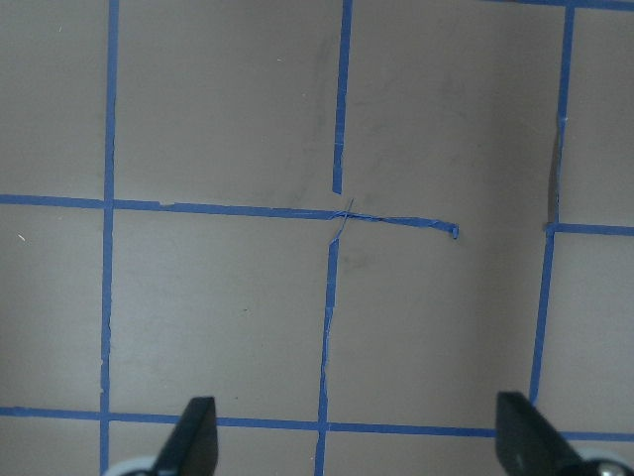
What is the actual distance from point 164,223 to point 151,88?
14.1cm

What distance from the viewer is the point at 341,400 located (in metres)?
0.513

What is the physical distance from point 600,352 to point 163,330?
19.14 inches

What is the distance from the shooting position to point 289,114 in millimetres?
485

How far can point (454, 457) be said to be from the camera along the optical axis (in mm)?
521

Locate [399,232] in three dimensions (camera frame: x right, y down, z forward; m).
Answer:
(0.088, -0.008, 0.498)

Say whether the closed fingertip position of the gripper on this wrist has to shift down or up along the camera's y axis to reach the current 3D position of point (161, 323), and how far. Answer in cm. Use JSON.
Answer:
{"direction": "down", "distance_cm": 3.4}

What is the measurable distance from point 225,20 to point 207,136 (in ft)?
0.394

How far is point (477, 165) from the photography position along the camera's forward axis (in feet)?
1.616

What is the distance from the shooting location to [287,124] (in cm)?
48.5

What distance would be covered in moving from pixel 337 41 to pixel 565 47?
24.1cm

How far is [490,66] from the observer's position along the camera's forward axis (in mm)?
484

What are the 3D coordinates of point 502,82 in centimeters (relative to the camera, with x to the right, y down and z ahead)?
(19.5, -16.6, 48.5)

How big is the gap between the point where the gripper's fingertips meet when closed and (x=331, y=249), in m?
0.341

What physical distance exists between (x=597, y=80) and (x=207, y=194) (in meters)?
0.433

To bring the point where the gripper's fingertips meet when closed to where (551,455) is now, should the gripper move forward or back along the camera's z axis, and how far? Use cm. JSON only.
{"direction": "back", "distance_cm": 5.0}

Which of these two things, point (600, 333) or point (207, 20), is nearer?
point (207, 20)

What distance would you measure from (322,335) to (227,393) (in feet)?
0.406

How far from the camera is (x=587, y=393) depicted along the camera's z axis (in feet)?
1.697

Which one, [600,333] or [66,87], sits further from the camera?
[600,333]

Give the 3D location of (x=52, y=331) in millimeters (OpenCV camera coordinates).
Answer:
(-291, 100, 500)

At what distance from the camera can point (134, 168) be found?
487 mm

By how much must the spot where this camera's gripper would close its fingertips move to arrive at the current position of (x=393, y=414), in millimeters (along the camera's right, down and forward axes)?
(72, 137, 355)

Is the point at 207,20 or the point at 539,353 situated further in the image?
the point at 539,353

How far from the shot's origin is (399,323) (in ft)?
1.661
